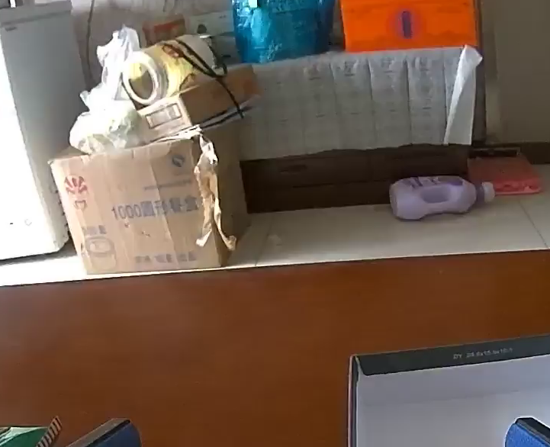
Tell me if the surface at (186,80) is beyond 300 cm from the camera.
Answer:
No
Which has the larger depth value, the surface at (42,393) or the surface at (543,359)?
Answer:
Comparing how far the surface at (42,393) and the surface at (543,359) are from the camera, the farther is the surface at (42,393).
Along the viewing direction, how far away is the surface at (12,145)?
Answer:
From the lens, the surface at (12,145) is about 181 cm away.
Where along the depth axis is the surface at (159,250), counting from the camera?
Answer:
The camera is separated from the surface at (159,250) by 169 cm.
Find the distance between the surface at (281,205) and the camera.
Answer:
The scene depth at the surface at (281,205) is 202 cm.
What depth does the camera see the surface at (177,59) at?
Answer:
Relative to the camera, the surface at (177,59) sits at a depth of 156 cm.
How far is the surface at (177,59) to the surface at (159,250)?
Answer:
A straight line from the surface at (177,59) to the surface at (159,250) would be 56 cm long.
